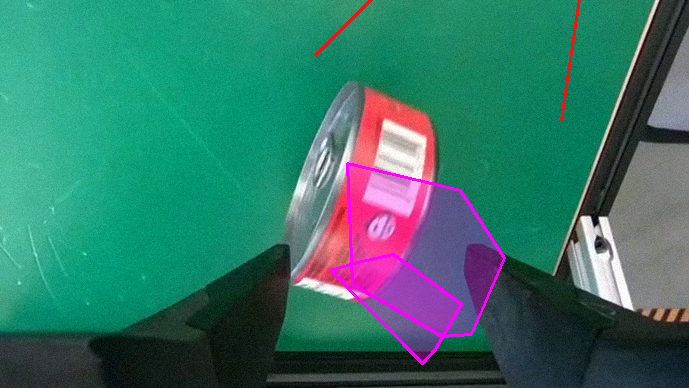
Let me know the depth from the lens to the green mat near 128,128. About 168 mm from the camera.
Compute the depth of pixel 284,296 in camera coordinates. Approximately 98 mm.
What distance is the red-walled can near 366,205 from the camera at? Looks like 105 mm.
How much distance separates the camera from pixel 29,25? The camera is 148 mm from pixel 29,25.
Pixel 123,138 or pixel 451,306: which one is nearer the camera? The nearer one is pixel 123,138.
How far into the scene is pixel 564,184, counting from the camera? 204 mm.
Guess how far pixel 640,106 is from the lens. Pixel 640,106 sits about 190 mm away.
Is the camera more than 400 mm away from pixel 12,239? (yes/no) No.
